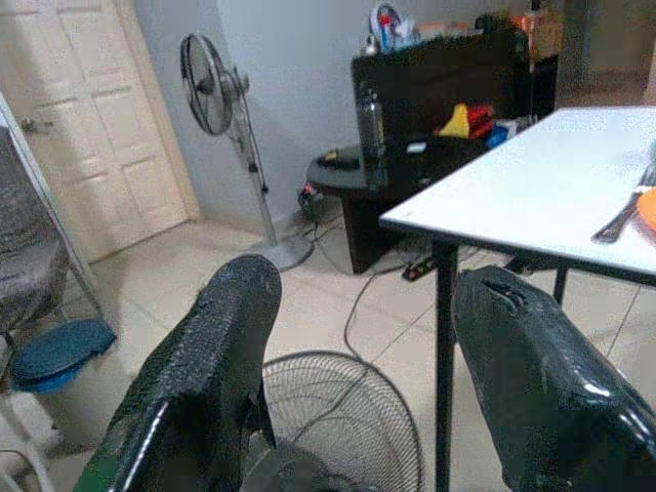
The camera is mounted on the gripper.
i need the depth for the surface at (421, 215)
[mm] 585 mm
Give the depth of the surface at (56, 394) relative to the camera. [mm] 1011 mm
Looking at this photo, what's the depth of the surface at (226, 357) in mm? 62 mm
